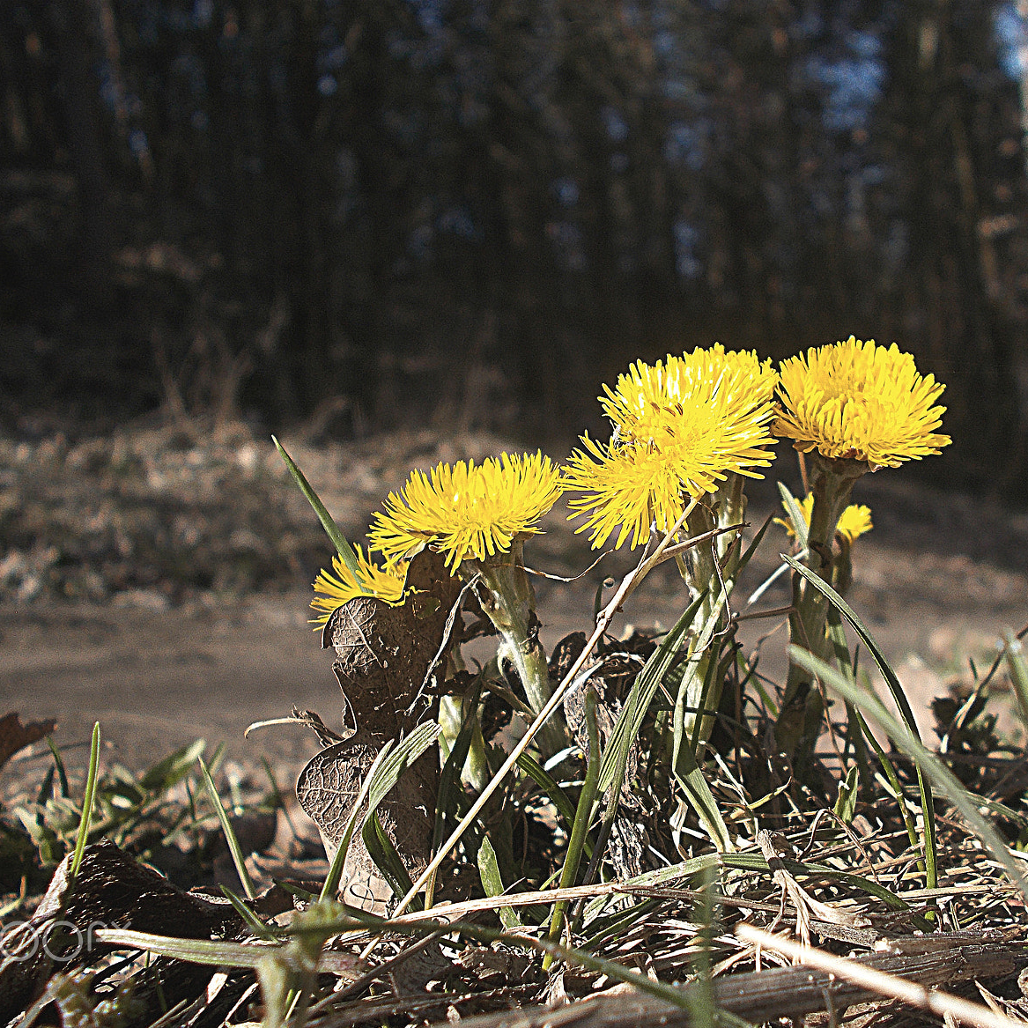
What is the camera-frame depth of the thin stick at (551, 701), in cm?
14.9
